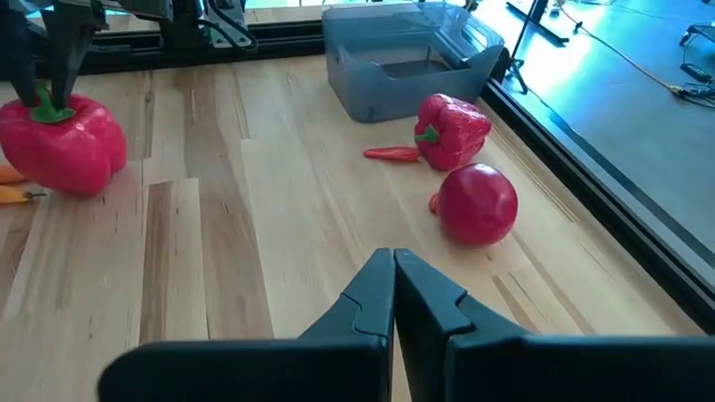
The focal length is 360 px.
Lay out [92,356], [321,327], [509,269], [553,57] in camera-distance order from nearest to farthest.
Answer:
[321,327] → [92,356] → [509,269] → [553,57]

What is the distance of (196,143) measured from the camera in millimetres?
385

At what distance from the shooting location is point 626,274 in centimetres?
31.5

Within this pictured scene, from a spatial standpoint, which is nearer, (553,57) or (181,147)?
(181,147)

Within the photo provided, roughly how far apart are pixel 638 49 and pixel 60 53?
142.58 inches

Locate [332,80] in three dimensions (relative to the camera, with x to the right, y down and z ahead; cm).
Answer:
(-4.0, -15.8, 46.9)

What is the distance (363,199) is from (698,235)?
1.86 metres

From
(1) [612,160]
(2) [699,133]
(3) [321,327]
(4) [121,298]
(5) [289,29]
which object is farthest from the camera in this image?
(2) [699,133]

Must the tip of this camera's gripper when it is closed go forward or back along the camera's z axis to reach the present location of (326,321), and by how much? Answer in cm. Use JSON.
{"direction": "back", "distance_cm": 4.5}

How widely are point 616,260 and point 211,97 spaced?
1.528ft

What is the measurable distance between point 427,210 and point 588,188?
16.8 centimetres

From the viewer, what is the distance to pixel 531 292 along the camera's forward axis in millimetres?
295

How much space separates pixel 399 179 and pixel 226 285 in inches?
7.55

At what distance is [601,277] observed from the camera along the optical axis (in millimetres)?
310

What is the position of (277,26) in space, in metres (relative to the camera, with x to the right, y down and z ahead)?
(-0.128, -0.263, 0.538)

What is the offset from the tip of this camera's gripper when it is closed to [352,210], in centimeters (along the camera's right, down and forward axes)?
(-2.1, -1.1, 23.0)

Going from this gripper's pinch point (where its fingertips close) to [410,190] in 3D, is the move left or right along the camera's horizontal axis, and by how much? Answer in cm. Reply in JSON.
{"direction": "right", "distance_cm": 3.6}

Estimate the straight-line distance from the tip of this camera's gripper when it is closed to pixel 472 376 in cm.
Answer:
5.9

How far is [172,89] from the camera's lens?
448mm

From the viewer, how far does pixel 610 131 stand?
79.65 inches

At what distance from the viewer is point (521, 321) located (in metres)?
0.28

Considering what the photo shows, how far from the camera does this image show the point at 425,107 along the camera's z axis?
1.215 feet

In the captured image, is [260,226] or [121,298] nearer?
[121,298]

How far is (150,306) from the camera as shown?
0.861ft

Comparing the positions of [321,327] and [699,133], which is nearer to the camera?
[321,327]

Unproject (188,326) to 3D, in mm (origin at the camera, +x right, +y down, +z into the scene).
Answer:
(-124, 87, 255)

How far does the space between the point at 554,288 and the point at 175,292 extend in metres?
0.30
